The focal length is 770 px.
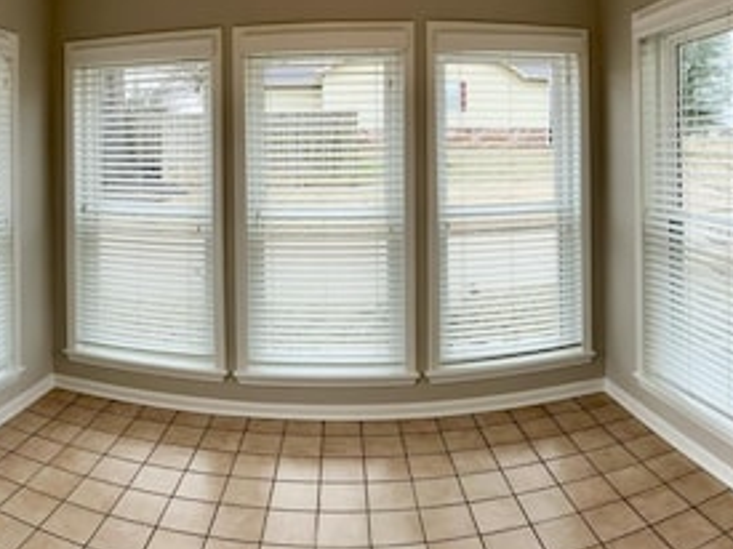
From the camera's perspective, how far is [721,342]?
10.5 feet

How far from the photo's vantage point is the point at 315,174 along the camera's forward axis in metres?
3.67

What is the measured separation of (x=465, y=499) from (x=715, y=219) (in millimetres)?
1463

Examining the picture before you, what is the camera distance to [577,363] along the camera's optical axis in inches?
163

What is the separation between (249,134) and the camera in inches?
143

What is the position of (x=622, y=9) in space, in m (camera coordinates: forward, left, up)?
(3.74, -1.15, 1.22)

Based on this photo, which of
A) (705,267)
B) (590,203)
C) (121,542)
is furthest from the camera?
(590,203)

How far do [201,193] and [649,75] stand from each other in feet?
6.85

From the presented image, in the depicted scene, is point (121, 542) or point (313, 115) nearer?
point (121, 542)

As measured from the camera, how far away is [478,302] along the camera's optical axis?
153 inches

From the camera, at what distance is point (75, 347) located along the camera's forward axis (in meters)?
3.96

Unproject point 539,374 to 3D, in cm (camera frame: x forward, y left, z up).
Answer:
(406, -85, -51)

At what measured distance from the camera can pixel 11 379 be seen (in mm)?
3569

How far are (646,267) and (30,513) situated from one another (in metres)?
2.84

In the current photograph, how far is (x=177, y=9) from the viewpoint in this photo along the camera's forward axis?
142 inches

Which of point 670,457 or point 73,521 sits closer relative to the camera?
point 73,521

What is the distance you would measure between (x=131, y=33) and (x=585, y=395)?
2.93 meters

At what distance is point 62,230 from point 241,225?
1000 mm

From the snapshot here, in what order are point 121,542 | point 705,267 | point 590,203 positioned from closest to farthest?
point 121,542 < point 705,267 < point 590,203

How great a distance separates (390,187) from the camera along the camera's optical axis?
12.1ft

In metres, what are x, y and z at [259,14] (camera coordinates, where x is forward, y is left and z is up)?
(3.57, 0.51, 1.22)

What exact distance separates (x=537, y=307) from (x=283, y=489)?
1.67 metres

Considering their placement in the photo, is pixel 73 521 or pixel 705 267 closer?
pixel 73 521
